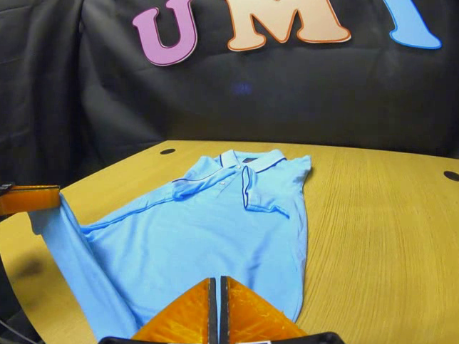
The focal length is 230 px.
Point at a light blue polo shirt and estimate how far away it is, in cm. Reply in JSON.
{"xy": [216, 226], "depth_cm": 33.0}
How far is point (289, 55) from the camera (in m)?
0.522
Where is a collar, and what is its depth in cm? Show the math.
Position in the image: (232, 158)
Edge pixels: (219, 161), (280, 160)
Size in the image = sqrt((280 - 219)^2 + (161 - 160)^2) = 61 px
Real size ≈ 15.1 cm
Distance from the camera = focal length * real size / size in the image = 230 * 15.1 / 61 = 56.9 cm
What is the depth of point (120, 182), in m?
0.539
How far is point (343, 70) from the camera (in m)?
0.476
